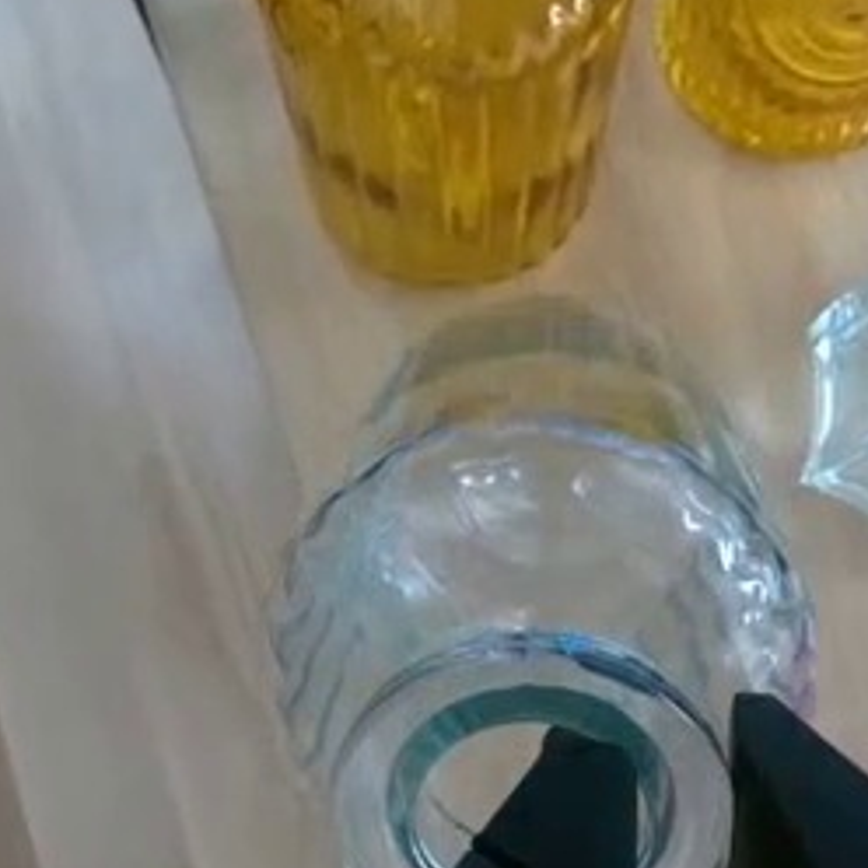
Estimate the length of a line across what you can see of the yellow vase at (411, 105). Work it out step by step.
Real span ≈ 5.3 cm
Opposite edges: (285, 105), (607, 105)
Apparent span = 607 - 285 = 322 px
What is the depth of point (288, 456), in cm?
22.8
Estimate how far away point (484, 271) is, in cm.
22.8
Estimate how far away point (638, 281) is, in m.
0.242
